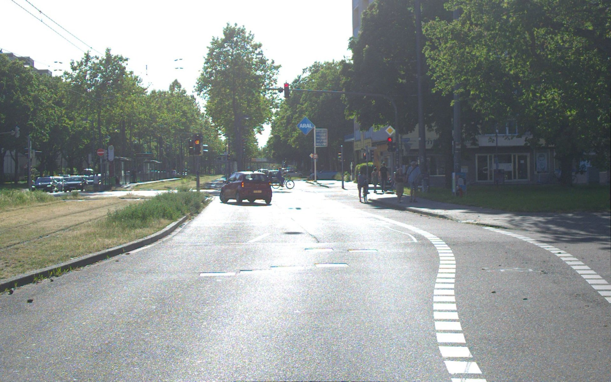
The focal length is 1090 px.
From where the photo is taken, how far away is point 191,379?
8.11 m

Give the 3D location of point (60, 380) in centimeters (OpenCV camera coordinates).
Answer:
(-179, 141, 805)

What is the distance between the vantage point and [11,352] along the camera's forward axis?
9270 millimetres

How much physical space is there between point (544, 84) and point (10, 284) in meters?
21.0

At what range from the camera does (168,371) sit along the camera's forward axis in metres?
8.38

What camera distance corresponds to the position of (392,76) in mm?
61043

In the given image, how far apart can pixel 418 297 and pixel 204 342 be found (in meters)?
4.07

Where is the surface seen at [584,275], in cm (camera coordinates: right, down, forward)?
(410, 128, 1591)

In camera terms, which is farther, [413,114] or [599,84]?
[413,114]

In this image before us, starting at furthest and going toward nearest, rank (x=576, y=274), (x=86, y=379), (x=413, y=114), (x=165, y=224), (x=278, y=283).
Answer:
1. (x=413, y=114)
2. (x=165, y=224)
3. (x=576, y=274)
4. (x=278, y=283)
5. (x=86, y=379)

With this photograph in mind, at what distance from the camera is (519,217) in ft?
106

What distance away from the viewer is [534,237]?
23.9m

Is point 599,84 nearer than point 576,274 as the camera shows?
No

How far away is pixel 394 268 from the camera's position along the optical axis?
55.7ft

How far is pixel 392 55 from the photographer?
6006 cm

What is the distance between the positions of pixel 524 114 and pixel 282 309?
91.3 ft

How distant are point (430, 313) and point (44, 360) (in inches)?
178

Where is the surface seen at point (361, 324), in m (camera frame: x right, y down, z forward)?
(0.58, 1.36, 10.89)

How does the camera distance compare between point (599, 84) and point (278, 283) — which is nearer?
point (278, 283)

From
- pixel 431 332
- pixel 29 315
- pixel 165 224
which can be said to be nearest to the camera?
pixel 431 332

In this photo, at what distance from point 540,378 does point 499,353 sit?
3.83 feet

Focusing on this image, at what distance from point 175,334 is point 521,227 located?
1907 centimetres

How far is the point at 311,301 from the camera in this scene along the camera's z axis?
41.6 feet
